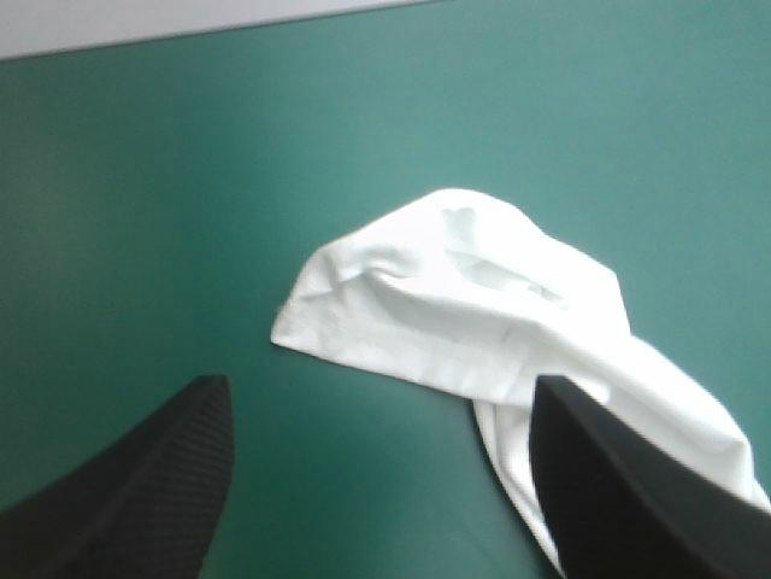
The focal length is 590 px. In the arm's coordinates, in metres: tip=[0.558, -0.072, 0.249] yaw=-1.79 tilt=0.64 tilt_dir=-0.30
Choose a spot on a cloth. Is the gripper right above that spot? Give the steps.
Cloth: pixel (451, 296)
Where the gripper would land: (367, 422)
Error right in the picture ≈ 0.042 m
Error up in the picture ≈ 0.057 m
Picture right, in the arm's axes = (cos(yaw), sin(yaw)) = (cos(-1.79), sin(-1.79)) = (-0.217, -0.976)
Picture up, in the arm's axes = (-sin(yaw), cos(yaw)) = (0.976, -0.217)
Move = error right × picture right + error up × picture up = 0.042 × (-0.217, -0.976) + 0.057 × (0.976, -0.217) = (0.047, -0.053) m
New position = tip + move = (0.558, -0.072) + (0.047, -0.053) = (0.605, -0.125) m
Length of the move = √(0.047² + (-0.053)²) = 0.071 m
Lined up (within 0.02 m)? 0.071 ≥ 0.02, so no
